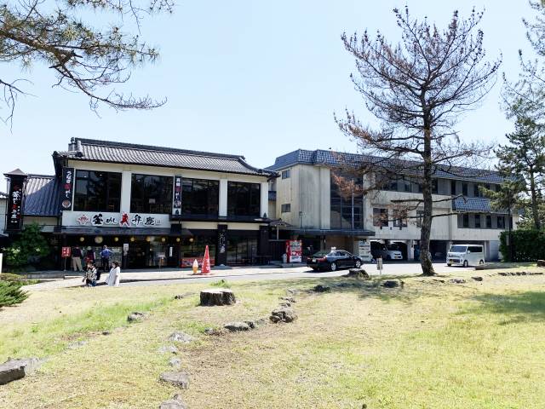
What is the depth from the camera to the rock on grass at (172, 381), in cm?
493.0
